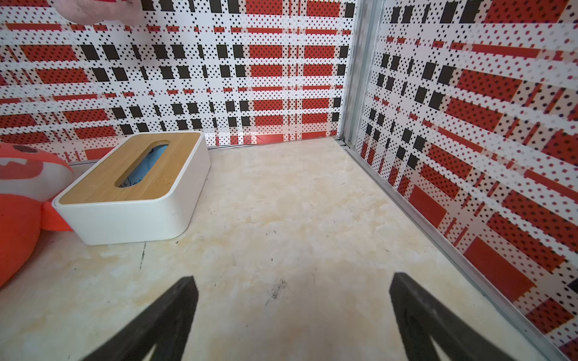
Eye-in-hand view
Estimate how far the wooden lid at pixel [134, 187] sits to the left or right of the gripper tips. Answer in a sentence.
Centering the tool tip on the wooden lid at pixel [134, 187] calls for a sideways translation of 18.9 cm to the left.
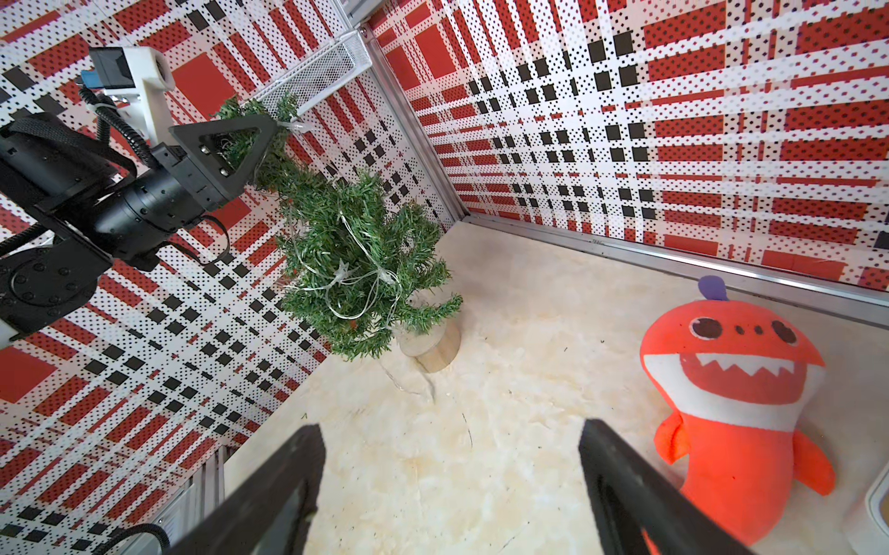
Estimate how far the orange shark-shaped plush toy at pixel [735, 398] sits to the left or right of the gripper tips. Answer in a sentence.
Centering the tool tip on the orange shark-shaped plush toy at pixel [735, 398] calls for a sideways translation of 23.0 cm to the right.
